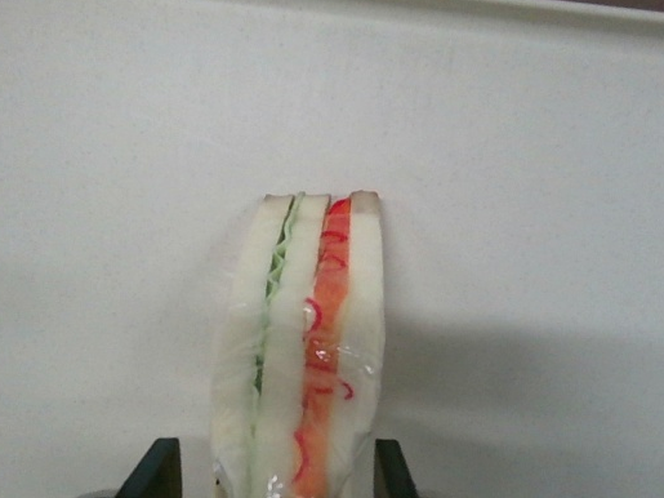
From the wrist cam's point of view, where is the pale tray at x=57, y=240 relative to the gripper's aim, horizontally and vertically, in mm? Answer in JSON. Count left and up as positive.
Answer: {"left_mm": 97, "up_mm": 68}
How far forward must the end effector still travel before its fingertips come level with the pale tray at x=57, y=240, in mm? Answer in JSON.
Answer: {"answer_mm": 59}
